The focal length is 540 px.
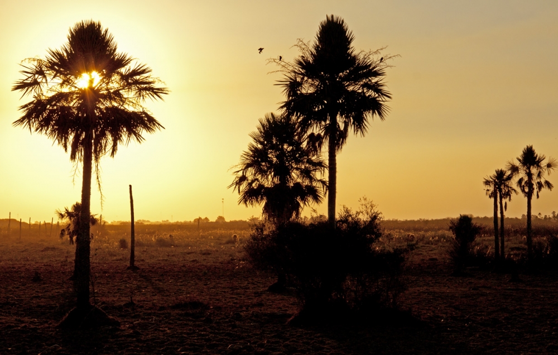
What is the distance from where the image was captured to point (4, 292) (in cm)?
2228

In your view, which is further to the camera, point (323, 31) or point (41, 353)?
point (323, 31)

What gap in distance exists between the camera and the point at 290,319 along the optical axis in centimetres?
1526

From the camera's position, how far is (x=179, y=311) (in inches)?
691

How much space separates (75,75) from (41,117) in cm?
159

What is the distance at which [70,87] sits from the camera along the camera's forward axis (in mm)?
16094

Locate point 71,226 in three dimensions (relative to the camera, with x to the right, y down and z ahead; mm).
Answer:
(-13262, 3124, 34281)

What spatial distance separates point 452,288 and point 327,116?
11.7 metres

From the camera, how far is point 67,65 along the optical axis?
1597 cm

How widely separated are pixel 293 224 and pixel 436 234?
58935mm

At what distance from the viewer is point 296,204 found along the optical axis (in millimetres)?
25641

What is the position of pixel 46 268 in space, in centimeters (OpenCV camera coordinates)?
(-1468, 576, 3384)

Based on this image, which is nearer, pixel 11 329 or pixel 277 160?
pixel 11 329

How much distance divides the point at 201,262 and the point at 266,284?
528 inches

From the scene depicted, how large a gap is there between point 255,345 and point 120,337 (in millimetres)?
3658

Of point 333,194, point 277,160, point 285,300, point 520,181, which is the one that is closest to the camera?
point 333,194

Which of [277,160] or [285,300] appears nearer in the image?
[285,300]

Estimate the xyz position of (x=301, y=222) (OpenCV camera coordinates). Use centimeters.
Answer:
(71, 143, 1691)

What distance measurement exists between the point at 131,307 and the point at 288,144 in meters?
11.1

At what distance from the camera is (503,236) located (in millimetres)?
32469

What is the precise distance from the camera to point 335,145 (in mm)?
17656

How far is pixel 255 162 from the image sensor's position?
85.7 ft

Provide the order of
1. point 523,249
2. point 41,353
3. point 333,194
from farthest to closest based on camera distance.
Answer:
point 523,249 → point 333,194 → point 41,353
